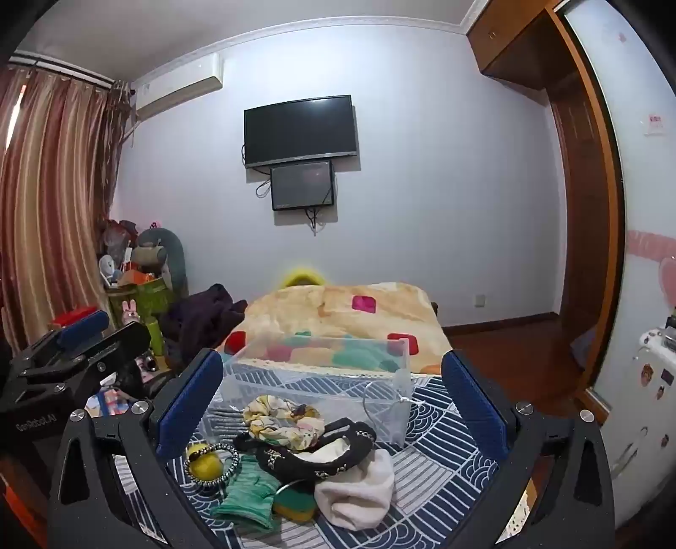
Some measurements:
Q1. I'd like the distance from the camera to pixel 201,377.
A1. Approx. 90 millimeters.

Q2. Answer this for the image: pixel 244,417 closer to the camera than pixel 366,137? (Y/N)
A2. Y.

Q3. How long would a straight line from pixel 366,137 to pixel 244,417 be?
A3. Approx. 1686 millimeters.

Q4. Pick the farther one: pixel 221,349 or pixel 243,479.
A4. Pixel 221,349.

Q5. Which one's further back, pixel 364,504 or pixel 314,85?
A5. Pixel 314,85.

